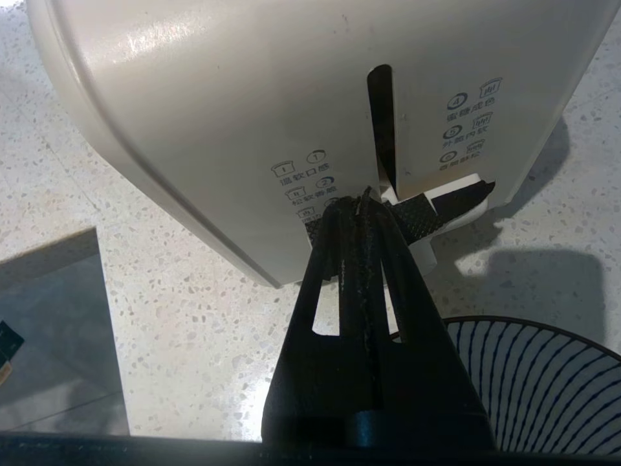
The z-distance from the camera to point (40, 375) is 109.2 centimeters.
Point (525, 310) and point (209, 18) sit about 19.8 centimeters from each other.
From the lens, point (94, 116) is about 8.0 centimeters away.
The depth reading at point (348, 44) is 7.2 centimeters.
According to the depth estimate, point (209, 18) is 7.2 centimeters from the camera.
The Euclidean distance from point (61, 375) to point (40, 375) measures 6.2 centimeters.
